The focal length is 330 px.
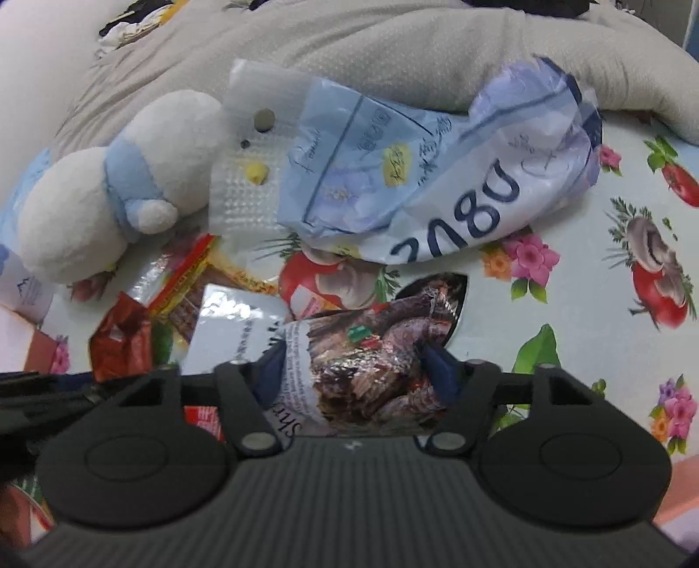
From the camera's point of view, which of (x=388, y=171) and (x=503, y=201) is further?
(x=388, y=171)

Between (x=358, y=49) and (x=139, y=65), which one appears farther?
(x=139, y=65)

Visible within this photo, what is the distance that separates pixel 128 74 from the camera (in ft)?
1.403

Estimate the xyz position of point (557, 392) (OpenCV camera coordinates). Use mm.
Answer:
(56, 34, 73)

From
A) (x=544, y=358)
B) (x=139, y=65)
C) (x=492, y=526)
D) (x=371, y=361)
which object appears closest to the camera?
(x=492, y=526)

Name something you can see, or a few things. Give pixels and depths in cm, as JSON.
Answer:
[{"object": "crinkled meat-picture snack packet", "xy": [371, 350], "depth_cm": 12.8}, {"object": "floral sheet", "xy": [590, 245], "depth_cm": 19.7}]

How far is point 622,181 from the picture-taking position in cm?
22.1

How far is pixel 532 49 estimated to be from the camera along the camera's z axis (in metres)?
0.231

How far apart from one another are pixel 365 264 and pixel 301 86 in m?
0.153

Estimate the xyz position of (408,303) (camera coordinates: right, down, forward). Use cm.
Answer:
(2.4, 1.4, 14.2)

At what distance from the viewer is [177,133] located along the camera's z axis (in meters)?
0.193

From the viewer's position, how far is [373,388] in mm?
120

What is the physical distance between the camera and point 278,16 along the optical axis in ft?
0.879

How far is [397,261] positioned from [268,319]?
84mm

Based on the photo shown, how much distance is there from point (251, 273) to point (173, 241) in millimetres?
94

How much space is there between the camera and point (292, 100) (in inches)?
9.05

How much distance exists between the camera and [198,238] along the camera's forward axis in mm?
245

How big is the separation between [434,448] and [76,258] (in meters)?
0.269
